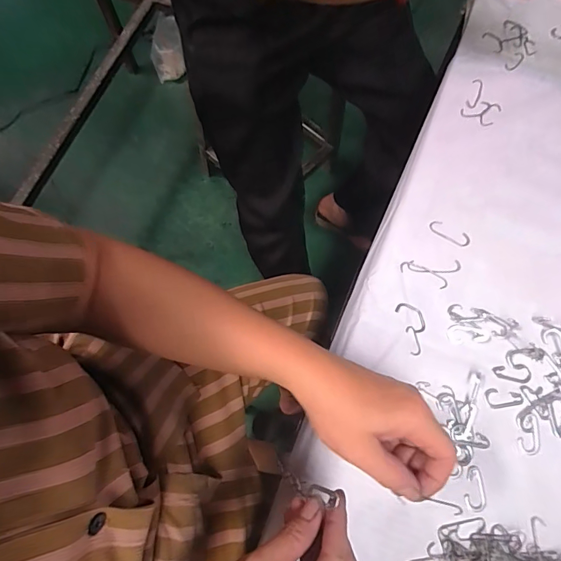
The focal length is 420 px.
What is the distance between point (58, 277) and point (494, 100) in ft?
1.679

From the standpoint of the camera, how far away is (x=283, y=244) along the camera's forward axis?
92.1 cm

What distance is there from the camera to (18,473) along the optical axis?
0.716 ft

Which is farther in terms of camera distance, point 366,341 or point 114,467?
point 366,341

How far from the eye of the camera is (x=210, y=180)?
1.338m

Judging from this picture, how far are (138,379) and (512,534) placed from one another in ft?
1.187

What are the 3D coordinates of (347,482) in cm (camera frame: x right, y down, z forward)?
(6.0, 18.2, 37.7)

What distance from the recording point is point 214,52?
2.088 ft

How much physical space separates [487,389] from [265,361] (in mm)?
234

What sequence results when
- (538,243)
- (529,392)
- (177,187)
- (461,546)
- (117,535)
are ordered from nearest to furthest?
(117,535), (461,546), (529,392), (538,243), (177,187)

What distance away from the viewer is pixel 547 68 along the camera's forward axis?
52.3cm

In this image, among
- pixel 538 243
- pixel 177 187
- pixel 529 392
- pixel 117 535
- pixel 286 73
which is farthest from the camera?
pixel 177 187

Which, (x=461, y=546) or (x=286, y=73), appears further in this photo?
(x=286, y=73)

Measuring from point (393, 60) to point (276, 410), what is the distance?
2.835 ft

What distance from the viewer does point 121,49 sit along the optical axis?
1.109 metres

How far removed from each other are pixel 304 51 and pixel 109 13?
997mm

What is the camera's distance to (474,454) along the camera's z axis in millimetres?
384

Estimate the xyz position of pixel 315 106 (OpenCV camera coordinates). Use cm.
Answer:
(11.4, -56.9, 136.5)

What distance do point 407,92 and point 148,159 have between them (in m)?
0.894

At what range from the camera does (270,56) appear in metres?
0.636

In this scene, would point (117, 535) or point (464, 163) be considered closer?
point (117, 535)

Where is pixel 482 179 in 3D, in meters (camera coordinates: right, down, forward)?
(0.231, -0.115, 0.477)

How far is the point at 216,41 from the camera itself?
2.051 ft
